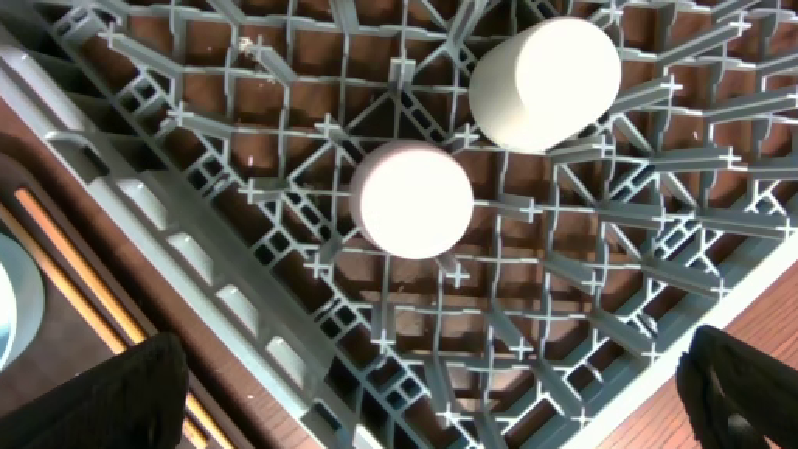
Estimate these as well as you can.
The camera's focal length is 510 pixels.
Say someone nudges the white cup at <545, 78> straight away from the middle of the picture. Would it slide right or left? right
If this photo were rotated 90 degrees clockwise, would the white cup end up nearer the bottom or top? bottom
If the grey rack at <783, 58> gets towed away from the middle of the image, which side goes first, left or right? right
